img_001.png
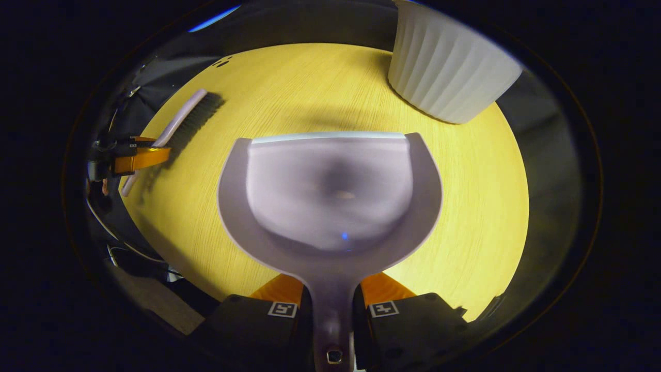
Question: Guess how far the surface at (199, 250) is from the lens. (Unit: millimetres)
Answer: 150 mm.

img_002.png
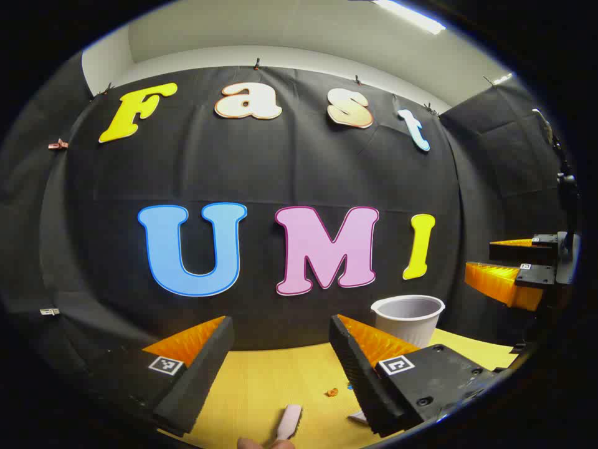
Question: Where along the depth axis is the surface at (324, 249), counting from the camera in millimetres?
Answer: 573 mm.

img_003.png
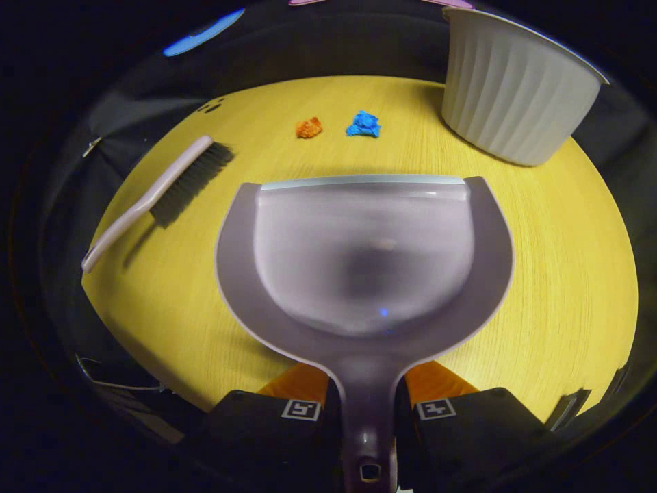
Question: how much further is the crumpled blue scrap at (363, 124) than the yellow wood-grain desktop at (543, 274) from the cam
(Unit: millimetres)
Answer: 107 mm.

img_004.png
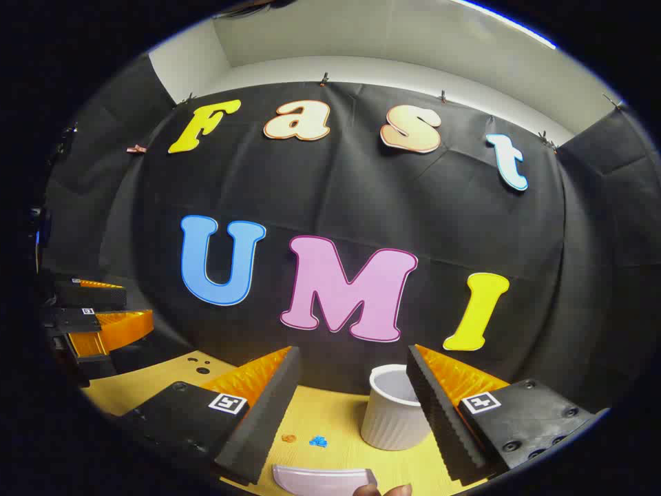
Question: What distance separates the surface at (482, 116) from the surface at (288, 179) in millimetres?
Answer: 773 mm.

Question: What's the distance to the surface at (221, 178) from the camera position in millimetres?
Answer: 615 mm.

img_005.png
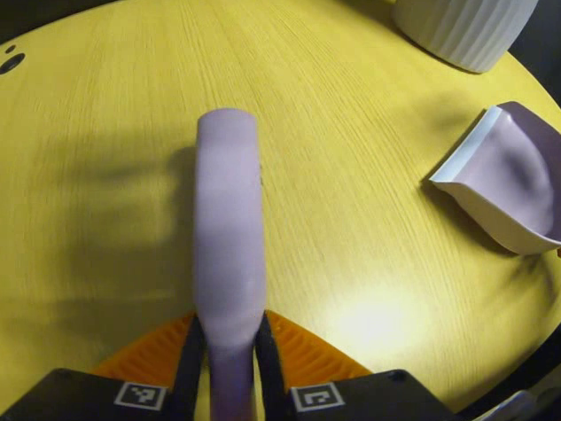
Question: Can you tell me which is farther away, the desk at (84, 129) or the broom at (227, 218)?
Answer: The desk.

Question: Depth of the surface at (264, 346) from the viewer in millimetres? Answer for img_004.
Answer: 620 mm.

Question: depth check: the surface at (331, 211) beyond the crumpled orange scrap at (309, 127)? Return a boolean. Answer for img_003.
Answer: False

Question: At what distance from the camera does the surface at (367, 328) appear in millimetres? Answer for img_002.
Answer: 107 mm.

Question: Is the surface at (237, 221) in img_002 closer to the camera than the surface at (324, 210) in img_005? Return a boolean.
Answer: False

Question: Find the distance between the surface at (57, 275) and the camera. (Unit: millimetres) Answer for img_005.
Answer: 138 mm.

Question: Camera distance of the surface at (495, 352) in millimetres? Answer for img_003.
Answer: 121 mm.

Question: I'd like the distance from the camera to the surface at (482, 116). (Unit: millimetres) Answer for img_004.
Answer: 542 mm.

